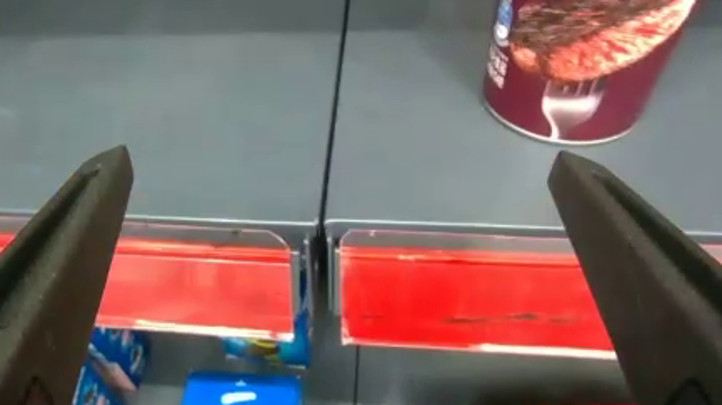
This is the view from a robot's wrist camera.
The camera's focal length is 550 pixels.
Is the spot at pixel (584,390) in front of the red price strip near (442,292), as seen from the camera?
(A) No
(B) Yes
A
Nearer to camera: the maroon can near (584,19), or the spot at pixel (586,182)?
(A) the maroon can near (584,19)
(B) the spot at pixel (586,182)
B
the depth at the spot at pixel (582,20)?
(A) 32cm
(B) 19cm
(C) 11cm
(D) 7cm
B
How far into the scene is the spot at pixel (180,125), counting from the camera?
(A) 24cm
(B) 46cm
A
